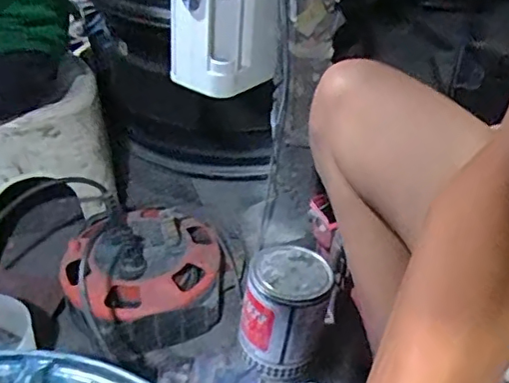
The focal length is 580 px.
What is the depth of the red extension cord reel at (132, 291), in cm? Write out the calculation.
Opposite edges: (58, 280), (221, 280)
Actual size ≈ 22.4 cm
Apparent size = 221 − 58 = 163 px
Depth = focal length × actual size / apparent size = 580 × 22.4 / 163 = 79.7 cm
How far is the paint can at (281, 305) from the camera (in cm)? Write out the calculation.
Opposite edges: (298, 246), (266, 376)
Actual size ≈ 17.2 cm
Apparent size = √((298 − 266)² + (376 − 246)²) = 134 px
Depth = focal length × actual size / apparent size = 580 × 17.2 / 134 = 74.4 cm
